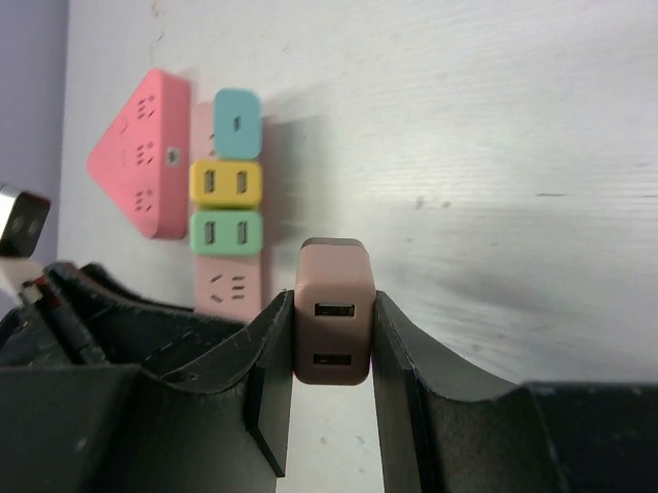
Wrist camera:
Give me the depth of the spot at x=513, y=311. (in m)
0.181 m
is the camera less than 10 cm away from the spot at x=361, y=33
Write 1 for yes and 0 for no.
0
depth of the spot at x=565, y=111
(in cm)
16.8 cm
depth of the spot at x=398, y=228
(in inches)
8.7 in
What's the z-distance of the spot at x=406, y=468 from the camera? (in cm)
7.5 cm
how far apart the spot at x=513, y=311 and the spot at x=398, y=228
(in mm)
73 mm
